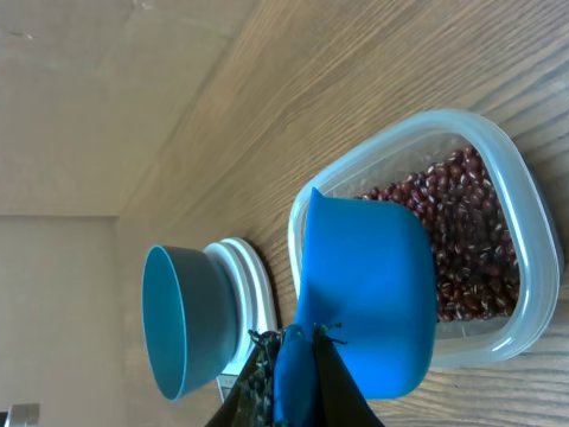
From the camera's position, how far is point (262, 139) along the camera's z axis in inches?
17.49

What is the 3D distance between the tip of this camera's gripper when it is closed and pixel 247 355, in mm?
358

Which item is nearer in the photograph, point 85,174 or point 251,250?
point 251,250

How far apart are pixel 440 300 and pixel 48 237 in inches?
45.96

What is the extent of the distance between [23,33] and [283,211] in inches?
14.72

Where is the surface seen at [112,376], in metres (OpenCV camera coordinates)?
(-0.479, 0.455, 1.097)

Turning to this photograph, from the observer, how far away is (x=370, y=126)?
0.992 ft

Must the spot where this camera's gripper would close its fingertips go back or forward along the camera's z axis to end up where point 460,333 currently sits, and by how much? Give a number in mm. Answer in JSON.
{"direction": "forward", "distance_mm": 99}

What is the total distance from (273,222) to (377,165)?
0.735 ft

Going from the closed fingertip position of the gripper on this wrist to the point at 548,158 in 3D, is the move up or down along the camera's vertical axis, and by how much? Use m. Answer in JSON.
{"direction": "up", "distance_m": 0.064}

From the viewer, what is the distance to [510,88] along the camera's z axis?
210 mm

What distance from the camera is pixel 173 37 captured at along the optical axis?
500mm

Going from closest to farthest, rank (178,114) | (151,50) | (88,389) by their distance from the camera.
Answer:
(151,50) → (178,114) → (88,389)

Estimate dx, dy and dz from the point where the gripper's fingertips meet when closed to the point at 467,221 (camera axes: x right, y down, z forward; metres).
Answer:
(0.092, -0.030, 0.104)

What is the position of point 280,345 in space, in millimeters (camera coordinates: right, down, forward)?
(-1, 28, 80)

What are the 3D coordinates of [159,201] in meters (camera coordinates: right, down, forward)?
(-0.252, -0.025, 0.794)

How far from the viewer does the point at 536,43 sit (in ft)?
0.651

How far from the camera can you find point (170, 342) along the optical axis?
49.3 centimetres

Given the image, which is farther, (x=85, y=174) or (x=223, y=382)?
(x=85, y=174)

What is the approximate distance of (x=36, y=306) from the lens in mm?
1049

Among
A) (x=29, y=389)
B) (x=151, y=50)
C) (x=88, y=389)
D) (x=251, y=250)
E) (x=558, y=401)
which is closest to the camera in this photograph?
(x=558, y=401)

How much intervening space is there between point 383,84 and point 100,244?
1.107 metres

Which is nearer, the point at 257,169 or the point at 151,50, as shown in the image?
the point at 257,169

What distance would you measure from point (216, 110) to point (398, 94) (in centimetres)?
33.5

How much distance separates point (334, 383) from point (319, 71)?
1.091 ft

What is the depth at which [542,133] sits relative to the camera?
197 millimetres

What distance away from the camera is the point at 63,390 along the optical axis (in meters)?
1.029
